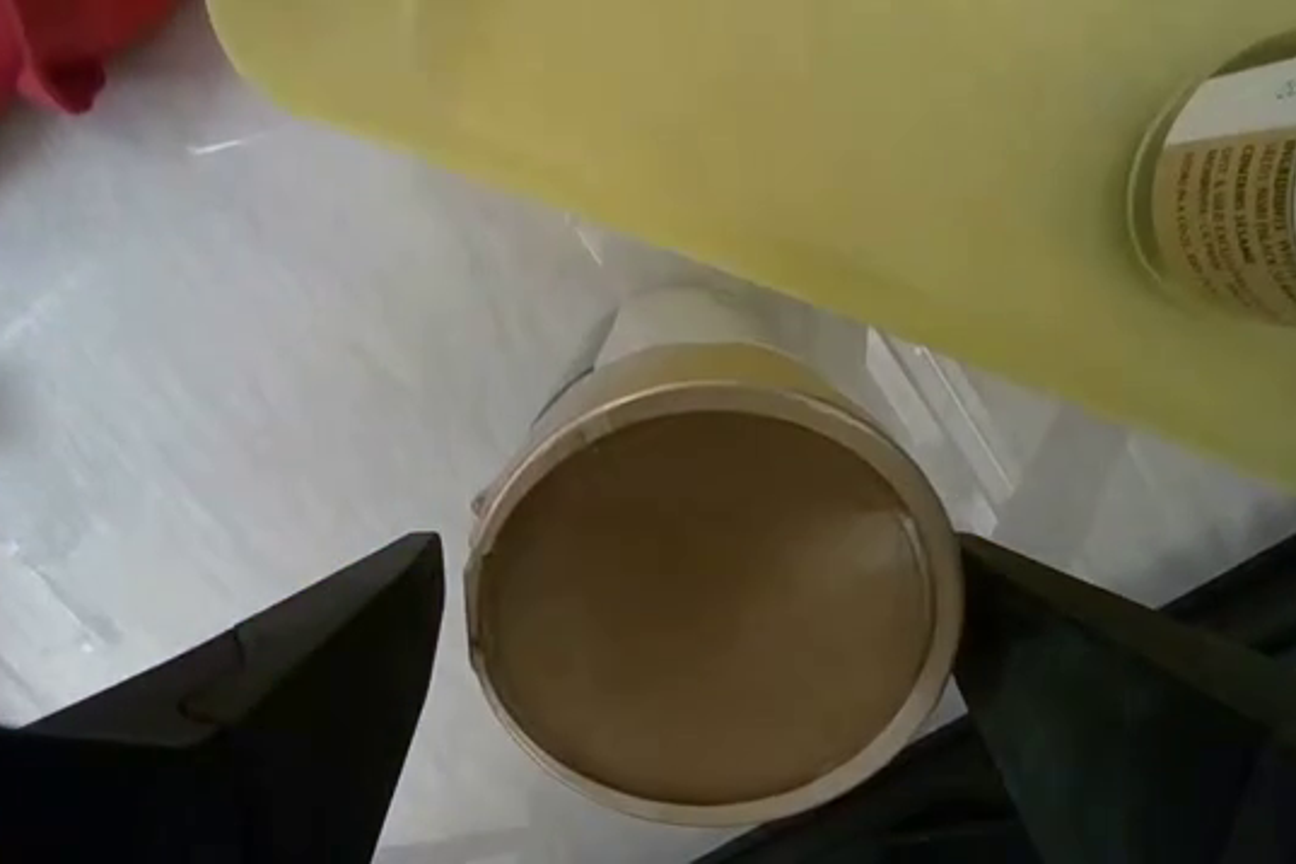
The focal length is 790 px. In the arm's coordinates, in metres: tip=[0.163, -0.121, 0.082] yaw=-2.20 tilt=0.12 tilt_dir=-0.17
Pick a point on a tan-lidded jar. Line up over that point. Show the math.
Tan-lidded jar: at (708, 597)
Where the gripper would land: (698, 574)
Gap right in the image ≈ 0.000 m
Gap up in the image ≈ 0.004 m
Image right, in the arm's axes = (cos(yaw), sin(yaw)) = (cos(-2.20), sin(-2.20)) = (-0.589, -0.808)
Image up, in the arm's axes = (-sin(yaw), cos(yaw)) = (0.808, -0.589)
Move = gap right * image right + gap up * image up = 0.000 * (-0.589, -0.808) + 0.004 * (0.808, -0.589) = (0.003, -0.002) m
Target = tip + move = (0.163, -0.121) + (0.003, -0.002) = (0.166, -0.123) m
Distance to move = sqrt(0.003^2 + (-0.002)^2) = 0.004 m
Already lined up (within 0.02 m)? 0.004 < 0.02, so yes
